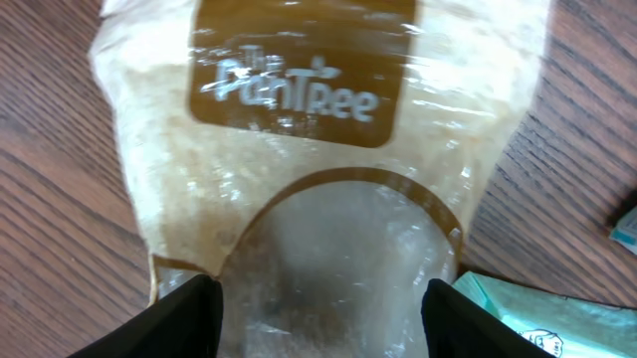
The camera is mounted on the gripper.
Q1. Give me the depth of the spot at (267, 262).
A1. about 135 millimeters

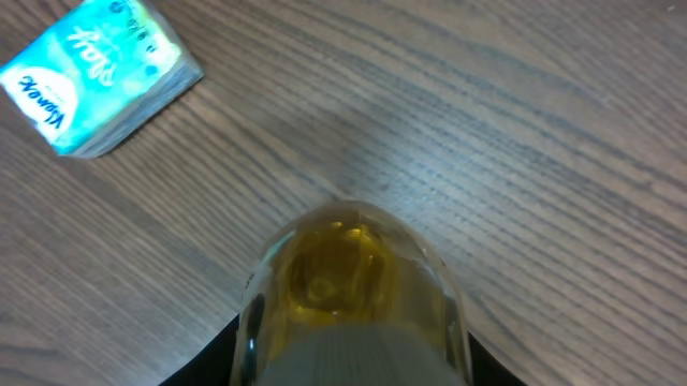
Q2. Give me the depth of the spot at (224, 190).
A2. about 185 millimeters

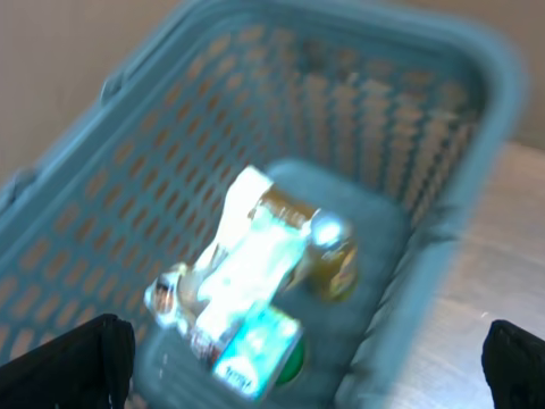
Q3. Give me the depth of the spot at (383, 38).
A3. about 300 millimeters

